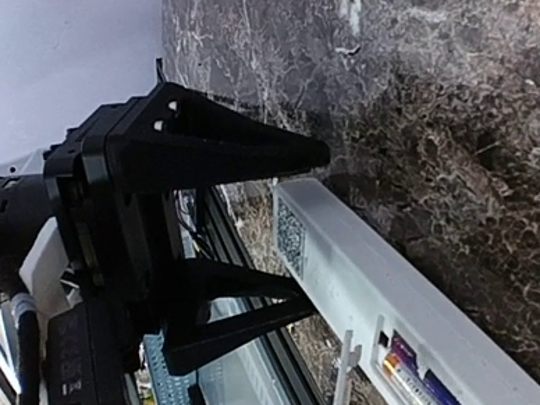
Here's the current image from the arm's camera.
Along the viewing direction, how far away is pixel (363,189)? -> Approximately 17.5 cm.
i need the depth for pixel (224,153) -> 16.6 cm from the camera.
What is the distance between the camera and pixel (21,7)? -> 55.6 cm or so.
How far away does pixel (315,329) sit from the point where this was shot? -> Estimated at 24.3 cm.
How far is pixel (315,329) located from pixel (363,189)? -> Best guess: 9.9 cm.
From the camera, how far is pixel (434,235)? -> It's 13.8 cm away.
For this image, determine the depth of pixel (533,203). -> Its depth is about 10.0 cm.
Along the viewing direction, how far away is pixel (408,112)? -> Depth: 14.2 cm.
